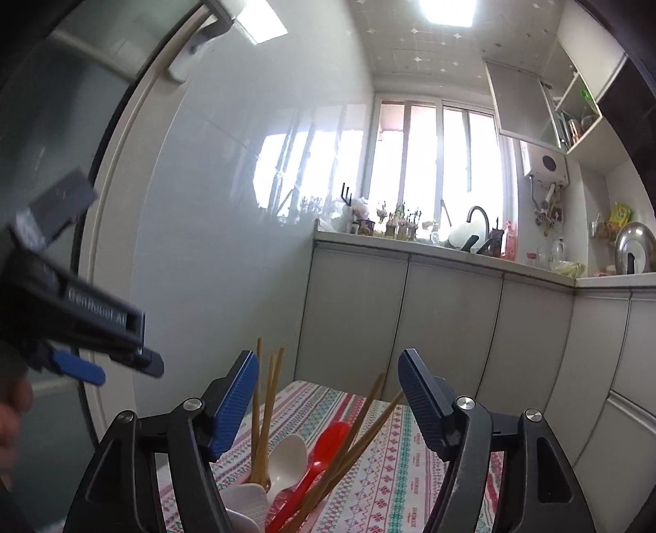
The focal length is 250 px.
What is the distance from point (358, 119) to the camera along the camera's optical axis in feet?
4.44

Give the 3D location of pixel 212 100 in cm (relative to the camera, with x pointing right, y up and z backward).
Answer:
(-25.7, 41.4, -39.6)

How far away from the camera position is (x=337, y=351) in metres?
1.05

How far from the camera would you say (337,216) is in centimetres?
130.8

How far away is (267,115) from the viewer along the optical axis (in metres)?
0.59

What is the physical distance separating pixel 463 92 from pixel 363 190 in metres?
1.23

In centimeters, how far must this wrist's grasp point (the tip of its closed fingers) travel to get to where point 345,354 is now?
94.6

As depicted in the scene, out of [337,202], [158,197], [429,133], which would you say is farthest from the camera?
[429,133]

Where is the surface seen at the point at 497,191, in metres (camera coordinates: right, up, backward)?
(1.209, 0.701, -1.433)

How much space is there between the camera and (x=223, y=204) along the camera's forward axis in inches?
21.17

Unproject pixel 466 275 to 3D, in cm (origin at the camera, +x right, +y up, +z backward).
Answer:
(53.8, 5.0, -89.1)

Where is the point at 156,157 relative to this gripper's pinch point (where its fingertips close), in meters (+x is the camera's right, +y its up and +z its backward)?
(-0.218, 0.200, -0.100)

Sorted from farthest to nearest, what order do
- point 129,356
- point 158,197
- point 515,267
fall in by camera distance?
point 515,267
point 158,197
point 129,356

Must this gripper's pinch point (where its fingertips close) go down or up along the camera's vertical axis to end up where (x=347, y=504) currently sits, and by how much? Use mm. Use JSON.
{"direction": "down", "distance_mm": 255}

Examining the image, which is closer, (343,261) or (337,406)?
(337,406)

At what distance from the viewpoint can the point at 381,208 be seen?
1583mm

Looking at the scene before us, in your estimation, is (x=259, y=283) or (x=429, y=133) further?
(x=429, y=133)

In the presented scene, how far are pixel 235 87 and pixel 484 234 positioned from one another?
1.36m

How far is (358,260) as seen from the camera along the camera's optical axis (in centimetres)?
102.4

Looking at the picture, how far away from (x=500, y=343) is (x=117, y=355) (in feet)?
3.65

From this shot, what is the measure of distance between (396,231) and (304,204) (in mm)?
815

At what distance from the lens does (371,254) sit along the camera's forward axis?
3.309 feet

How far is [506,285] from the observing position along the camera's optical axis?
32.92 inches

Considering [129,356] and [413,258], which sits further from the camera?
[413,258]

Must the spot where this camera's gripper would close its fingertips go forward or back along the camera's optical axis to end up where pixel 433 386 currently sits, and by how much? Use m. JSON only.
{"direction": "back", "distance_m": 0.043}

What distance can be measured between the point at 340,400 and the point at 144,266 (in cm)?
51.8

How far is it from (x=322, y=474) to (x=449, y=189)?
183.8 cm
